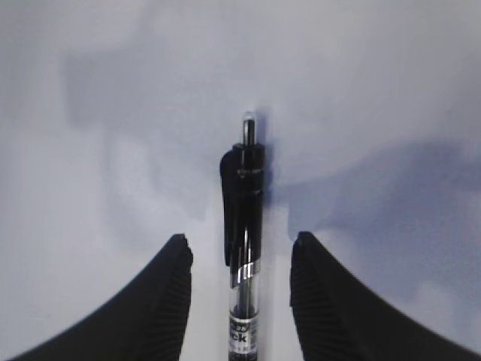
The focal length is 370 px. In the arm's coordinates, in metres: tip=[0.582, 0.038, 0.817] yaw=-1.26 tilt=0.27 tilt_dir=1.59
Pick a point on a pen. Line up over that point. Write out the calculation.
Pen: pixel (243, 247)
Spot straight below the gripper: (246, 226)
Offset right in the picture ≈ -0.001 m
Offset up in the picture ≈ -0.008 m
Picture right, in the arm's axes = (cos(yaw), sin(yaw)) = (cos(-1.26), sin(-1.26)) = (0.306, -0.952)
Picture up, in the arm's axes = (-sin(yaw), cos(yaw)) = (0.952, 0.306)
Move = offset right * picture right + offset up * picture up = -0.001 * (0.306, -0.952) + (-0.008) * (0.952, 0.306) = (-0.008, -0.001) m
Target = tip + move = (0.582, 0.038) + (-0.008, -0.001) = (0.574, 0.037) m
Distance to move = sqrt((-0.008)^2 + (-0.001)^2) = 0.008 m
Lined up before the move (within 0.02 m)? 0.008 < 0.02, so yes
